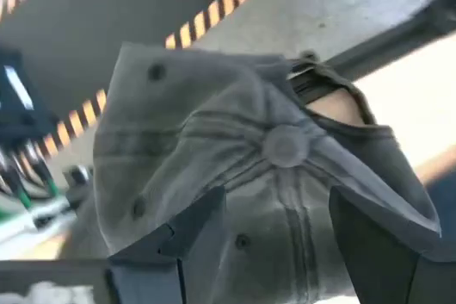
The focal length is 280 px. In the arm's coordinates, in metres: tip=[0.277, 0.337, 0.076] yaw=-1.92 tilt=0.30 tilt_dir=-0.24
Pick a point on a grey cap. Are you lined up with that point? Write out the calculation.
Grey cap: at (275, 112)
Spot straight below the gripper: (283, 196)
Error right in the picture ≈ -0.003 m
Error up in the picture ≈ 0.037 m
Picture right, in the arm's axes = (cos(yaw), sin(yaw)) = (cos(-1.92), sin(-1.92)) = (-0.342, -0.940)
Picture up, in the arm's axes = (-sin(yaw), cos(yaw)) = (0.940, -0.342)
Move = error right × picture right + error up × picture up = -0.003 × (-0.342, -0.940) + 0.037 × (0.940, -0.342) = (0.036, -0.010) m
New position = tip + move = (0.277, 0.337) + (0.036, -0.010) = (0.313, 0.327) m
Length of the move = √(0.036² + (-0.010)²) = 0.037 m
Lined up (within 0.02 m)? 0.037 ≥ 0.02, so no
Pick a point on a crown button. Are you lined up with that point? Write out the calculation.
Crown button: at (285, 146)
Spot straight below the gripper: (283, 196)
Error right in the picture ≈ 0.001 m
Error up in the picture ≈ 0.022 m
Picture right, in the arm's axes = (cos(yaw), sin(yaw)) = (cos(-1.92), sin(-1.92)) = (-0.342, -0.940)
Picture up, in the arm's axes = (-sin(yaw), cos(yaw)) = (0.940, -0.342)
Move = error right × picture right + error up × picture up = 0.001 × (-0.342, -0.940) + 0.022 × (0.940, -0.342) = (0.020, -0.008) m
New position = tip + move = (0.277, 0.337) + (0.020, -0.008) = (0.297, 0.329) m
Length of the move = √(0.020² + (-0.008)²) = 0.022 m
Lined up (within 0.02 m)? 0.022 ≥ 0.02, so no
